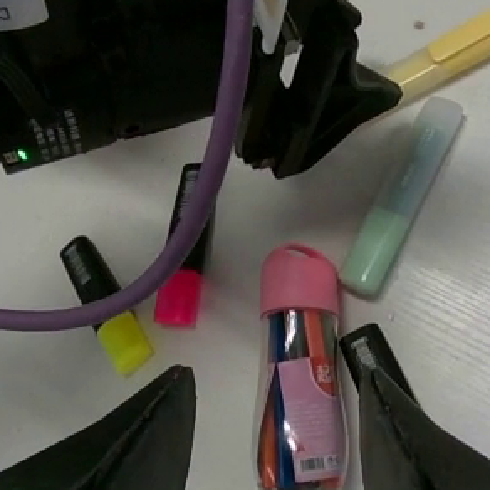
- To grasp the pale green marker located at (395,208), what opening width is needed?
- 2.3 cm.
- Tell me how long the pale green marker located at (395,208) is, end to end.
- 11.9 cm.
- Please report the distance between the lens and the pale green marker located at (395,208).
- 35.8 cm.
